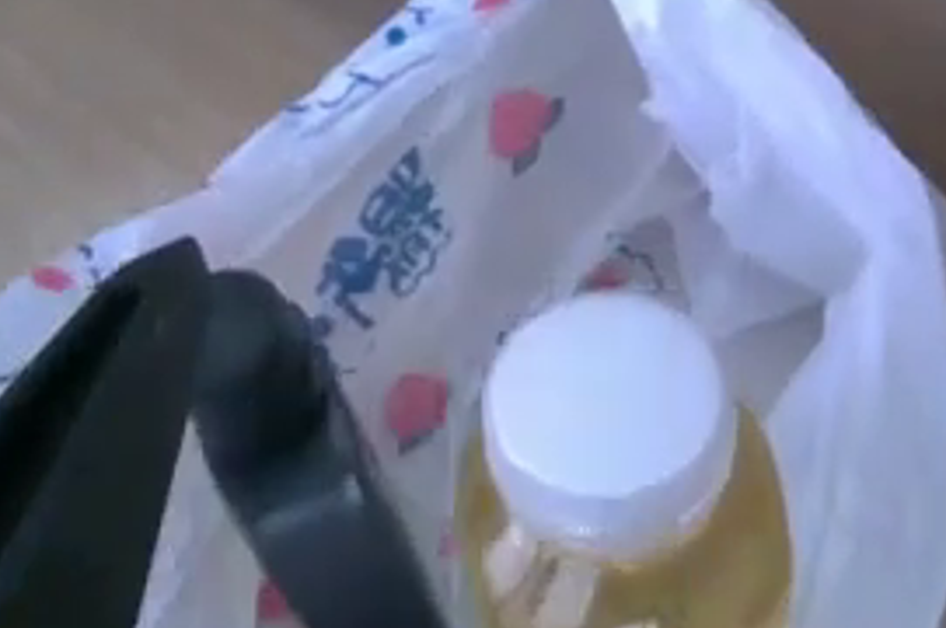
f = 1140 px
> Give the 3D distance separating the bag near <584, 127> and the bottle near <623, 528>. Roughly is fine.
26 cm
> Set the gripper width for the white cap near <609, 413>: how wide is it? Roughly is fine.
4 cm
> Which would the camera see as farther away: the white cap near <609, 413> or the bag?
the bag
